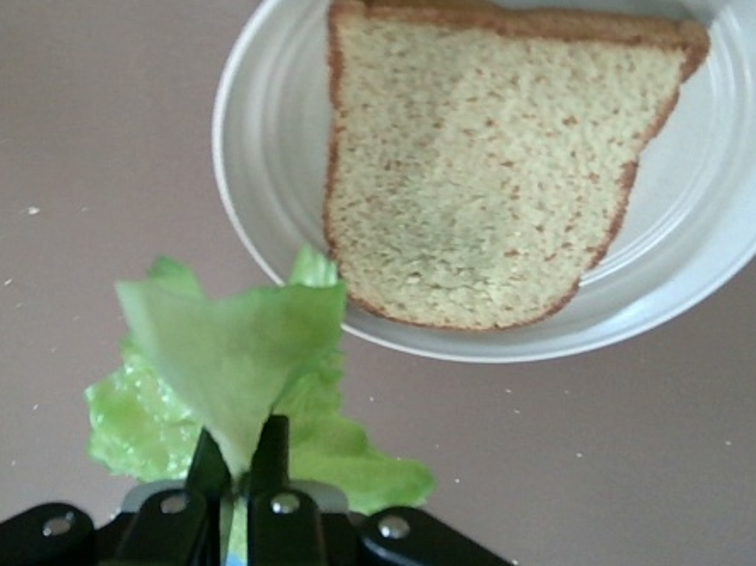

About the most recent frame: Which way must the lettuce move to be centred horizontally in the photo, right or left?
right
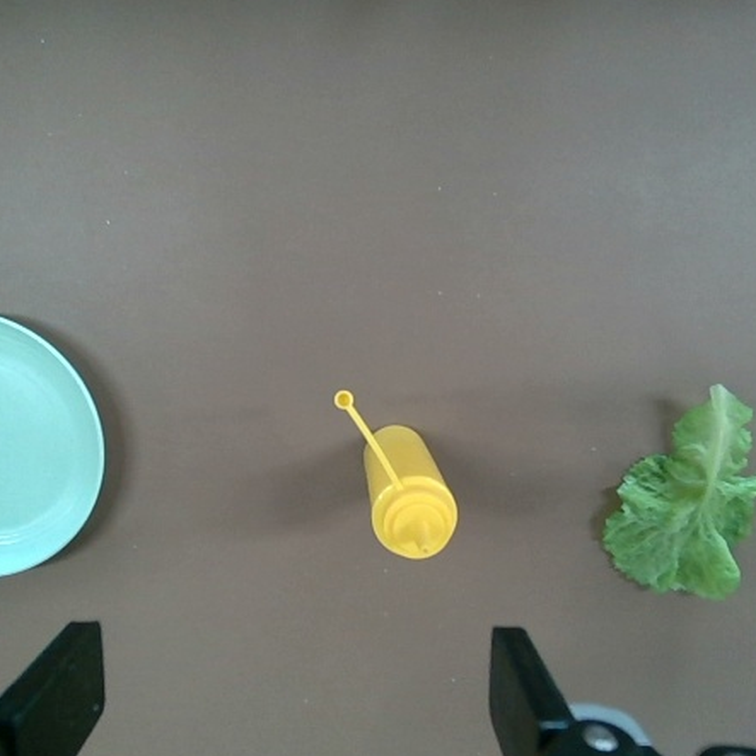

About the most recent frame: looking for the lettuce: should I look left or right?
right
